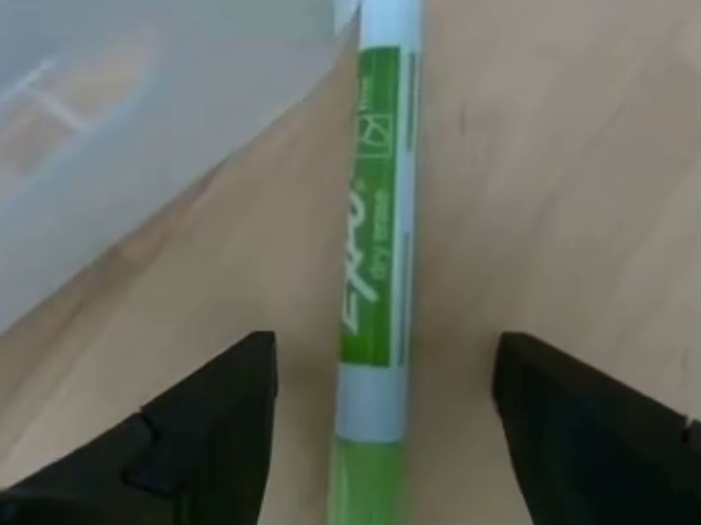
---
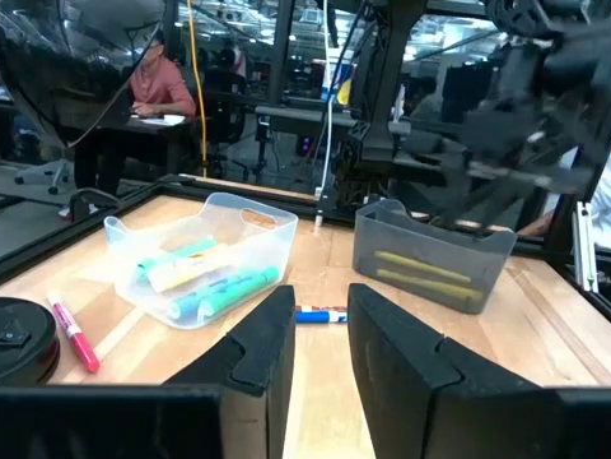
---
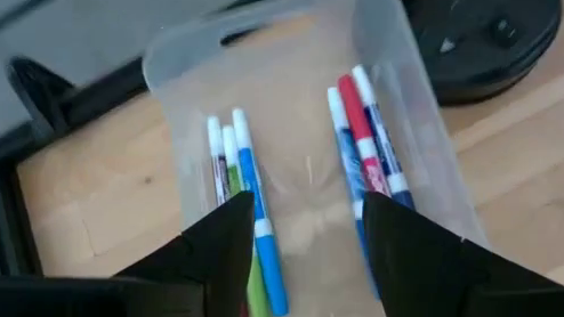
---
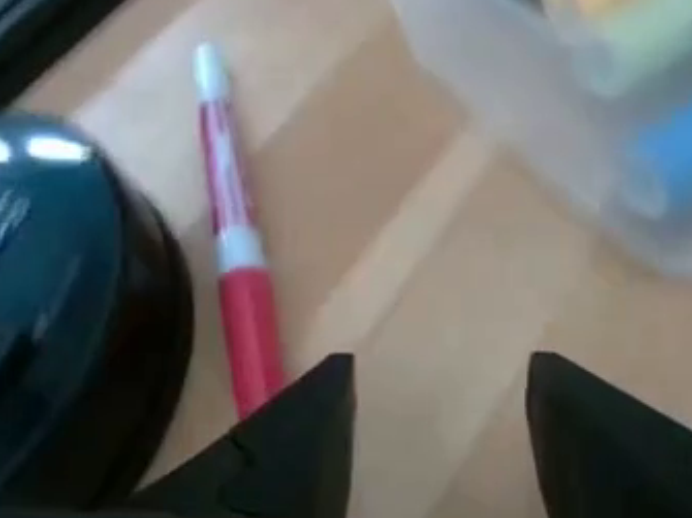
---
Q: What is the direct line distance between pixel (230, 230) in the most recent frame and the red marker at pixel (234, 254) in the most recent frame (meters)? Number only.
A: 0.008
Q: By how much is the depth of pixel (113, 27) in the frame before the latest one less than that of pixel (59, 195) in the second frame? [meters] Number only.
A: 1.709
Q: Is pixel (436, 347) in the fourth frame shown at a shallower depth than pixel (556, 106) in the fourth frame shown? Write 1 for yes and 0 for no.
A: 1
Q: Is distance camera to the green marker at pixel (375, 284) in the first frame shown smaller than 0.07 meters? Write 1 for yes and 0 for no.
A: 0
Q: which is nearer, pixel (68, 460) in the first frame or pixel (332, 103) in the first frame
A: pixel (68, 460) in the first frame
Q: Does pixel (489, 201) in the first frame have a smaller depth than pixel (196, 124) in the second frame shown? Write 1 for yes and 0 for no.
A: 1
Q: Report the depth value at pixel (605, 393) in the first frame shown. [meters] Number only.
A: 0.084
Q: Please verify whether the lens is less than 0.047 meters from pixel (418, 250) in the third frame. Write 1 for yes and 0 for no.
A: 0
